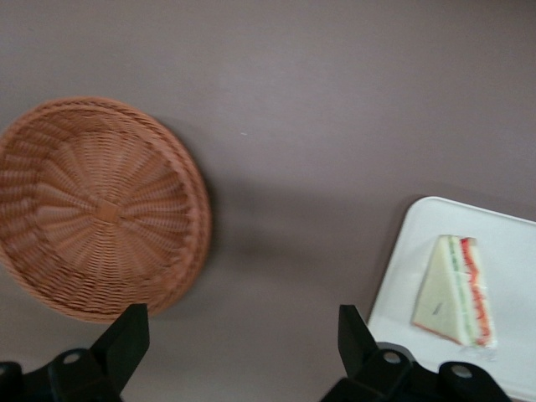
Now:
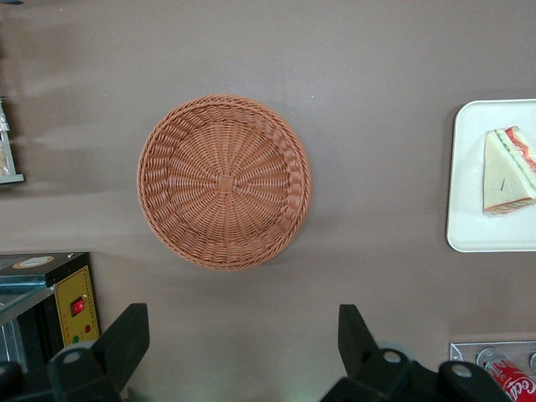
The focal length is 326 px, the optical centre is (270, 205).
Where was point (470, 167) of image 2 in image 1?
[410, 269]
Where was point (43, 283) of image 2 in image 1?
out of view
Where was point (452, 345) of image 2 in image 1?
out of view
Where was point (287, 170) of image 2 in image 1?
[188, 215]
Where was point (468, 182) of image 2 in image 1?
[403, 286]
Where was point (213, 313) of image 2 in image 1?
hidden
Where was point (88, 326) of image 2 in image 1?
out of view
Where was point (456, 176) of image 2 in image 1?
[392, 276]
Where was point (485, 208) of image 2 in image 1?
[413, 322]
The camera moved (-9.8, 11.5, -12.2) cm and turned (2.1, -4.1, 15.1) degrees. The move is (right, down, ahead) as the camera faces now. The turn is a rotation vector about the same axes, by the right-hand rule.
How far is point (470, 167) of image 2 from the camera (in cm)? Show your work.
Match in image 1: (410, 269)
Lens distortion: small
Corrected for the turn = (410, 269) rotated by (-2.1, 4.1, -15.1) degrees = (453, 240)
Parallax in y = 240 - 167 = 73 px
Pixels from centre = 240 - 205 = 35 px
Depth = (focal length * move down - pixels from centre * move ahead) / parallax = (326 * 11.5 - 35 * (-12.2)) / 73 = (3749 - (-427)) / 73 = 4176 / 73 = 57.2 cm
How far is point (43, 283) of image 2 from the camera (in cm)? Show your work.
Match in image 1: out of view, so can't triangulate
Depth ≈ 50.7 cm
